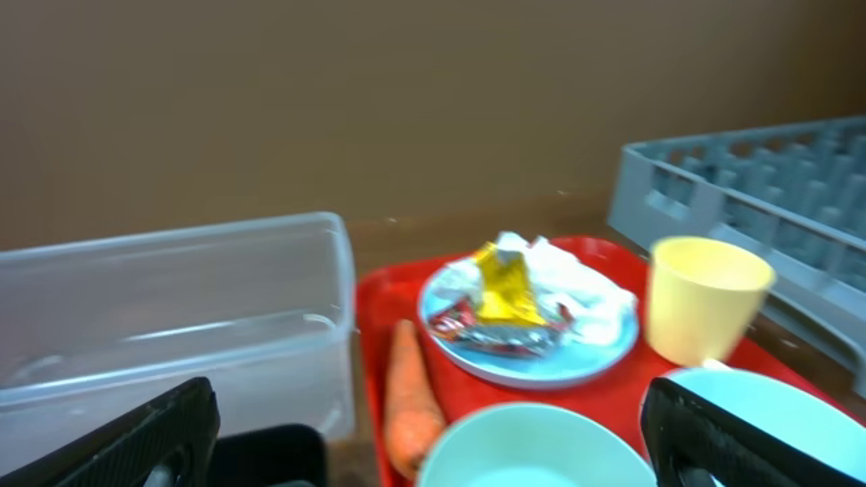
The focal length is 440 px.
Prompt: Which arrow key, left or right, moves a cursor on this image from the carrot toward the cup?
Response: Right

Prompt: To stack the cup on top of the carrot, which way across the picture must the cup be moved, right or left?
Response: Left

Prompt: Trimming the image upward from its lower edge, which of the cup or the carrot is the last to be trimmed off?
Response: The cup

